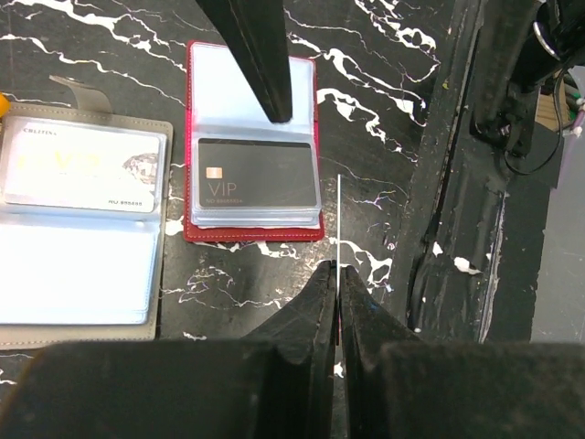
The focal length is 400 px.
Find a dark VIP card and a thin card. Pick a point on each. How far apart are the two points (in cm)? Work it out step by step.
Dark VIP card: at (258, 174), depth ≈ 29.6 cm
Thin card: at (338, 219), depth ≈ 32.0 cm
Difference across the image ≈ 6.9 cm
Depth difference = 32.0 - 29.6 = 2.4 cm
Distance = √(difference across the image² + depth difference²) = √(6.9² + 2.4²) = 7.3 cm
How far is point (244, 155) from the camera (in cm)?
29.6
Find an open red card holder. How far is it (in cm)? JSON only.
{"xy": [228, 101], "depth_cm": 29.7}
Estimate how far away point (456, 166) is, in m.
0.383
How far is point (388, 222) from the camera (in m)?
0.343
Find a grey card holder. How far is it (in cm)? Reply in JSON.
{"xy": [64, 274], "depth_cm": 23.8}
